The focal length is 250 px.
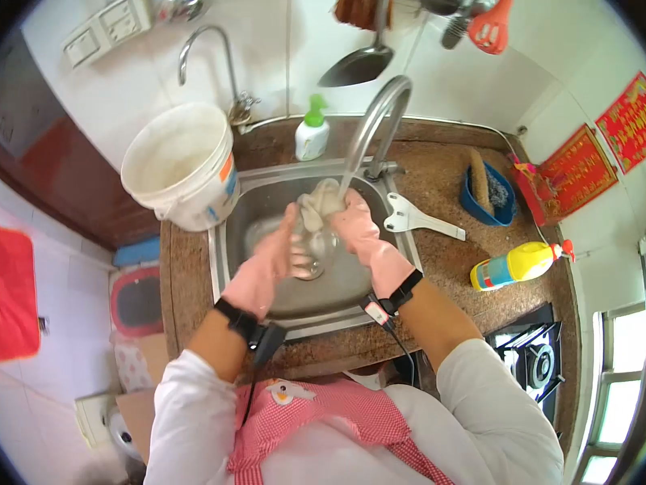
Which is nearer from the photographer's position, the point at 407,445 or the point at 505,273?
the point at 407,445

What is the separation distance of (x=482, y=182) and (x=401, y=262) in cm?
39.9

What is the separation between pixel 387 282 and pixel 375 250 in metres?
0.05

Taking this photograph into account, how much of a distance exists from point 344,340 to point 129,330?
1340 millimetres

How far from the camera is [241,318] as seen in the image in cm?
31.4

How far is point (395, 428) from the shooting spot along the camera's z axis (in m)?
0.19

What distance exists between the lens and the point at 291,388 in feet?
0.90

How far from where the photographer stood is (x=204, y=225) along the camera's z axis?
1.612 ft

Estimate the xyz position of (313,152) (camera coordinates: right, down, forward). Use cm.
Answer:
(-2.3, -21.3, 55.6)

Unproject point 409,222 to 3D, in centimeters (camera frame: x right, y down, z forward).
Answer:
(19.9, -4.8, 54.6)

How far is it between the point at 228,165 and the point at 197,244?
7.48 inches

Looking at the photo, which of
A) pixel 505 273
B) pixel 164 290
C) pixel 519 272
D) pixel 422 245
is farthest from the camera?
pixel 422 245

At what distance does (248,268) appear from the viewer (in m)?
0.34

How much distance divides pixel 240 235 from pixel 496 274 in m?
0.63

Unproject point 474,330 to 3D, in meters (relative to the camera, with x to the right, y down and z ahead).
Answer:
(0.213, 0.121, 0.283)

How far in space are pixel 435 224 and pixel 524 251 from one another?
237mm

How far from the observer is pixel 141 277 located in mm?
1179

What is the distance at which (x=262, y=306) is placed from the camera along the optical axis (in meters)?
0.34

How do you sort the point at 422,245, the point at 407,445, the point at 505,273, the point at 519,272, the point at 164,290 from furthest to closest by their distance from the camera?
the point at 422,245 > the point at 164,290 > the point at 505,273 > the point at 519,272 > the point at 407,445

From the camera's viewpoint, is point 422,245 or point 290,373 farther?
point 422,245

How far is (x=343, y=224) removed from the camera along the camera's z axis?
15.04 inches

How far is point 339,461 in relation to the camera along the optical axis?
0.461 feet
